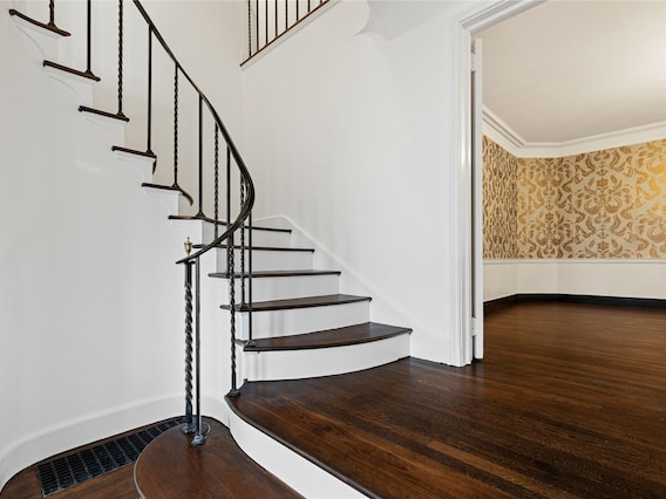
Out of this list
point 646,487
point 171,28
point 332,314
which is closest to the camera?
point 646,487

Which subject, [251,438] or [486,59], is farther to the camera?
[486,59]

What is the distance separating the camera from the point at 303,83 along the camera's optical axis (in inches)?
136

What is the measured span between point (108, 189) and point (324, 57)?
79.3 inches

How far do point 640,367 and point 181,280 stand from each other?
282 cm

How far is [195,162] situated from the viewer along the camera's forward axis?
3.91 meters

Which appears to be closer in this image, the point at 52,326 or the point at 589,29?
the point at 52,326

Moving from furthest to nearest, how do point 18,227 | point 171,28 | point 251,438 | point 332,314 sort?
point 171,28, point 332,314, point 18,227, point 251,438

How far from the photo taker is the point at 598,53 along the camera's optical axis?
3330 mm

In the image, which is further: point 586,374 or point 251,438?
point 586,374

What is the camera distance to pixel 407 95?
101 inches

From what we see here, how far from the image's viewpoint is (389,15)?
2.58 metres

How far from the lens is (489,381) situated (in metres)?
2.07

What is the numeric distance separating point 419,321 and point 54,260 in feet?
6.86

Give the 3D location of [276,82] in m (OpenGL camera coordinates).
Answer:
(-0.56, 1.64, -3.80)

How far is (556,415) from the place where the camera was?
1.62 meters

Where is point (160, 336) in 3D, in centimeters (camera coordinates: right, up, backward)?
(-107, -54, -239)

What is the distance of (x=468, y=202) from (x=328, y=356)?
4.07ft

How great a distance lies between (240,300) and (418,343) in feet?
3.77

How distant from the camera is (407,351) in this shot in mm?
2509

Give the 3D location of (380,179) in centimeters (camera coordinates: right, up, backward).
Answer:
(33, 49, -274)

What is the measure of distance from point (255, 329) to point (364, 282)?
3.16ft

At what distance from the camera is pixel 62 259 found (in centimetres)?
203
